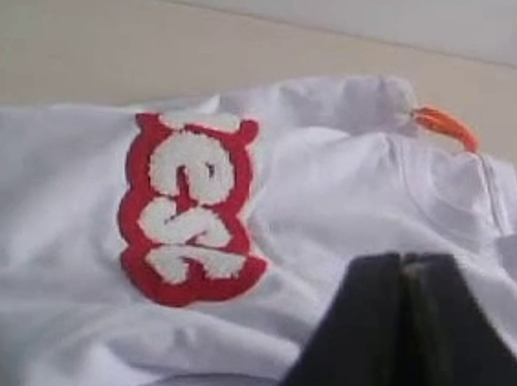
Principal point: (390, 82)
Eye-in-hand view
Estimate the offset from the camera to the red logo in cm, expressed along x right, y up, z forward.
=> (-10.9, -4.4, 48.3)
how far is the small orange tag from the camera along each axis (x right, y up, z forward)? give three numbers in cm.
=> (3.0, -2.6, 58.9)
